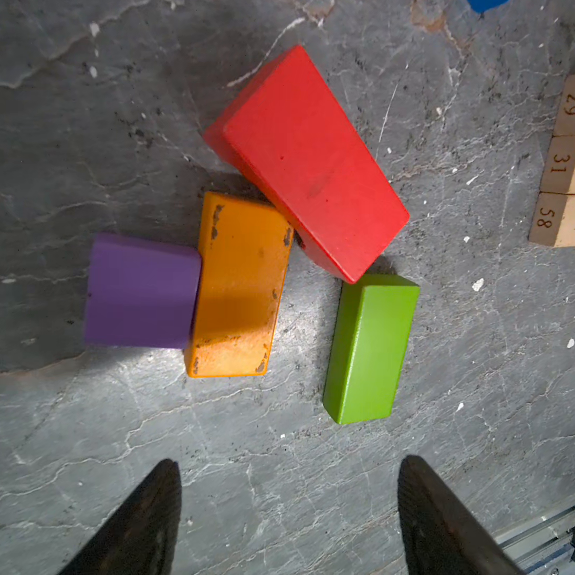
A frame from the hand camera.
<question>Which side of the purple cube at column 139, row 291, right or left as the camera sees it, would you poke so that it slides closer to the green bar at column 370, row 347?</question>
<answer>left</answer>
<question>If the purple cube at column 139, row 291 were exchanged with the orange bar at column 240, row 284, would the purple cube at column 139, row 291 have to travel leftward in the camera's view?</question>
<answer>no</answer>
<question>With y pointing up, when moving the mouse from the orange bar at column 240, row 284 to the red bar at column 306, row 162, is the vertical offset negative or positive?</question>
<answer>positive</answer>
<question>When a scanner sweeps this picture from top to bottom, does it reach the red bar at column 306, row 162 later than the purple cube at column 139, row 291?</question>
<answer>no</answer>
